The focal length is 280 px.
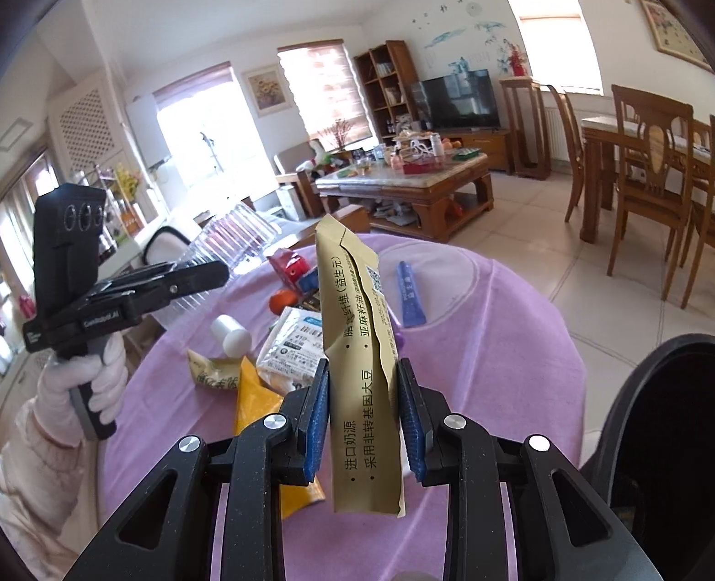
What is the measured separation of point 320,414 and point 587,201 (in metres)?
1.922

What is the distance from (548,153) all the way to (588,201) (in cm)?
150.3

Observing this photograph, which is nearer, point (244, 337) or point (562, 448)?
point (562, 448)

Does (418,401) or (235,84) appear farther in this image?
(235,84)

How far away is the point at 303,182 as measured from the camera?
2.825 meters

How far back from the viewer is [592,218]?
1.266 metres

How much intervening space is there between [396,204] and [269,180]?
6.525 ft

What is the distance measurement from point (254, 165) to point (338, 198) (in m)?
1.447

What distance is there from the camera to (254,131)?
2.985 m

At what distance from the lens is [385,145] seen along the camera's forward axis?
2.417 meters

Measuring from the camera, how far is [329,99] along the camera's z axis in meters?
3.354

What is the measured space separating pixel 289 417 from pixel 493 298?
0.242 m

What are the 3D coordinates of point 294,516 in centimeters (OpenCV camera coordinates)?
(-4.7, 16.3, 15.3)

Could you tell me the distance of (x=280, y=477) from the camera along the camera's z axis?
0.065 meters

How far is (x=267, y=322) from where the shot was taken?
0.369 m

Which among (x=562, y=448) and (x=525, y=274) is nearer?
(x=562, y=448)

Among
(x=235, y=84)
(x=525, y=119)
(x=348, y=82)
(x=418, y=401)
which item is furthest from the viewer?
(x=348, y=82)

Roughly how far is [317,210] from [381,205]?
0.894 m

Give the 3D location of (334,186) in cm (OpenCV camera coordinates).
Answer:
(-19.8, -89.2, 231.6)

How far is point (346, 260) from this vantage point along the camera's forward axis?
13.8 cm

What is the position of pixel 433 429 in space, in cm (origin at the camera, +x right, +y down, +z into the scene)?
(2.3, 4.3, 7.7)

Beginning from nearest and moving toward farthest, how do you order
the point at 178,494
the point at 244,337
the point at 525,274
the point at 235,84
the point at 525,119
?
the point at 178,494
the point at 244,337
the point at 525,274
the point at 525,119
the point at 235,84

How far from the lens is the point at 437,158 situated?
1748 mm
